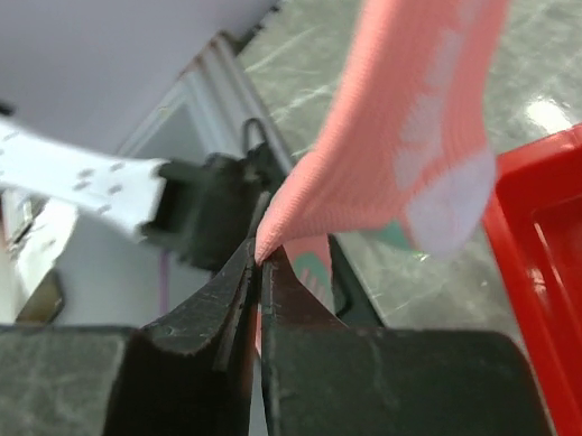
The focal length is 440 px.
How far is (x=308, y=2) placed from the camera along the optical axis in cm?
48.7

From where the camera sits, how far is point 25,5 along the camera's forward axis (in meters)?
0.444

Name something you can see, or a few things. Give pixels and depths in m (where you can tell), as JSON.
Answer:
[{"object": "table", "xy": [555, 113], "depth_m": 0.318}, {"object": "pink sock", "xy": [426, 96]}]

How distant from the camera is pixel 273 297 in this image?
0.306 ft

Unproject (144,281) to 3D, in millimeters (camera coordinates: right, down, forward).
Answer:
(-186, 80, 554)

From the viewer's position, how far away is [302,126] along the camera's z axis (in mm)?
457

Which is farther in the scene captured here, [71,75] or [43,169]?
[71,75]

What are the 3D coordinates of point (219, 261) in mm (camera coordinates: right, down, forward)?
(-53, 32, 326)

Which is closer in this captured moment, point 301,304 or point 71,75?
point 301,304

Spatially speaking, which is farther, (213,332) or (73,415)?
(213,332)

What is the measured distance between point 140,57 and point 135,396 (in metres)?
0.590

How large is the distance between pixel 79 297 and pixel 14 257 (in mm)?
270

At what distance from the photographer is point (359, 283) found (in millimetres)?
386

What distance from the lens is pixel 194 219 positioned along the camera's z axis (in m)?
0.314

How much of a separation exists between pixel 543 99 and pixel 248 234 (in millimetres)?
242

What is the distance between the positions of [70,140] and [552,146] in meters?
0.587

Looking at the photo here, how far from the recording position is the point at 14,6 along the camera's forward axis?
0.440m

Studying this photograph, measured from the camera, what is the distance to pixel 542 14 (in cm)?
33.5
